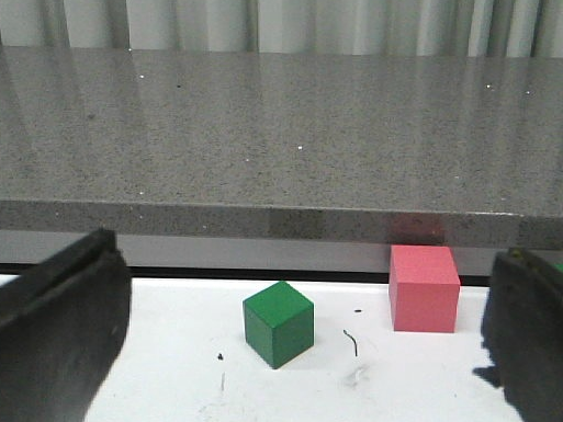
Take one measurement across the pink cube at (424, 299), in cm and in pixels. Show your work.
Physical span: about 8.3 cm
Edge pixels: (424, 246), (424, 331)
Span in pixels = 331 - 246 = 85 px
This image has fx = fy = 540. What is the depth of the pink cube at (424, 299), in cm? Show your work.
Depth = focal length * physical span / span in pixels = 540 * 8.3 / 85 = 52.7 cm
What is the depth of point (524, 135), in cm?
74.5
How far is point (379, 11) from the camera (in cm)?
111.8
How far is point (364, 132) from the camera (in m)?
0.75
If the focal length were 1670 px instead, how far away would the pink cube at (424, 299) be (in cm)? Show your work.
Depth = focal length * physical span / span in pixels = 1670 * 8.3 / 85 = 163.1 cm
